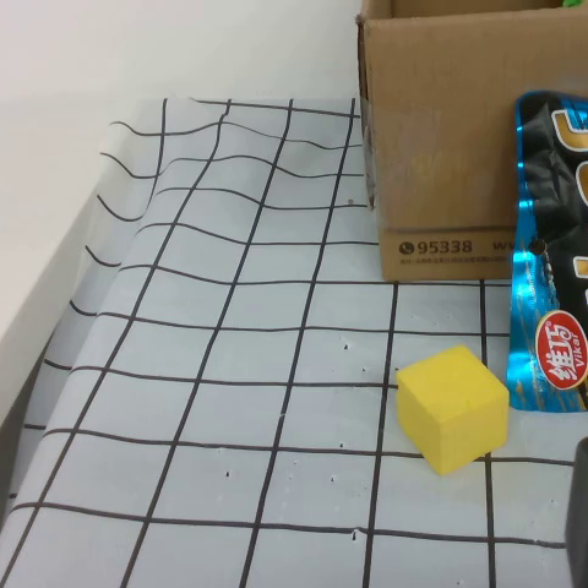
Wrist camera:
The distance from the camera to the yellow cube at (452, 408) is 13 inches.
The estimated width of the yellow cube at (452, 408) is 2 inches.
